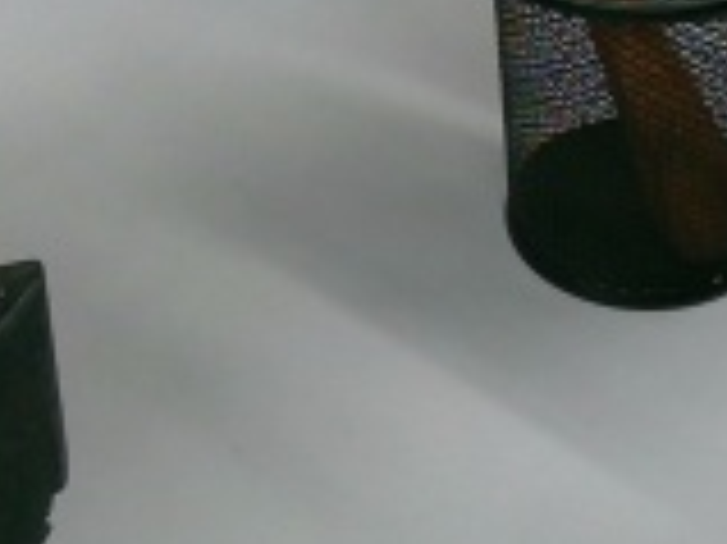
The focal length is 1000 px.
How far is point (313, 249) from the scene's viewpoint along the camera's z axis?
12.23 inches

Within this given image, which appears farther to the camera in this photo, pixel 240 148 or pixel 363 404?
pixel 240 148

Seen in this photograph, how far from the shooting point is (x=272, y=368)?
0.28m

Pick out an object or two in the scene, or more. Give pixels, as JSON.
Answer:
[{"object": "black wire-mesh metal cup", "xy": [651, 75]}]

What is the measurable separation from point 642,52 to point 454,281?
0.323 ft

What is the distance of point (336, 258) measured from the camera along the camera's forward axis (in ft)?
1.01

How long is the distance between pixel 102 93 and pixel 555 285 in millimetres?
203

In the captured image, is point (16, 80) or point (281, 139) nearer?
point (281, 139)

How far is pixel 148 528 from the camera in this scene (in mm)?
249

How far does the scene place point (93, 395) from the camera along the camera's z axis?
282 mm

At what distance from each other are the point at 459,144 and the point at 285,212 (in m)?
0.06

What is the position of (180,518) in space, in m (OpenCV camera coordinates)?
(-0.044, 0.060, 0.250)

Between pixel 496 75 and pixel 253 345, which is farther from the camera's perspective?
pixel 496 75

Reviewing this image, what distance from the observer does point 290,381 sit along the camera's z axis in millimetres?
274

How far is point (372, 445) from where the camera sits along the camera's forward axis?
0.26m

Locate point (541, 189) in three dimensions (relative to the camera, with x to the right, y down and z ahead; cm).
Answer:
(4.9, -2.2, 26.7)

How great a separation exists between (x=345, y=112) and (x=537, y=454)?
0.16 m

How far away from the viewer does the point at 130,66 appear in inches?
15.88
